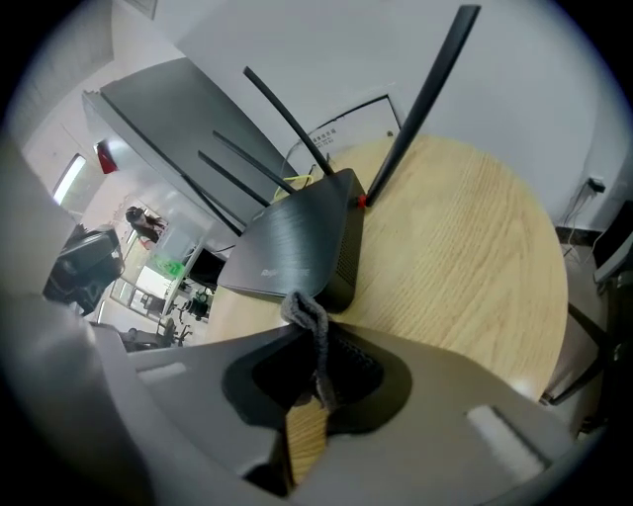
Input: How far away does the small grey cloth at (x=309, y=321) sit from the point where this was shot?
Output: 9.6 cm
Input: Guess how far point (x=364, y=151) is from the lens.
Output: 29.0 cm
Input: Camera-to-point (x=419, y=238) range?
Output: 11.9 cm
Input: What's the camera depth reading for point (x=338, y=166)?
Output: 31.4 cm
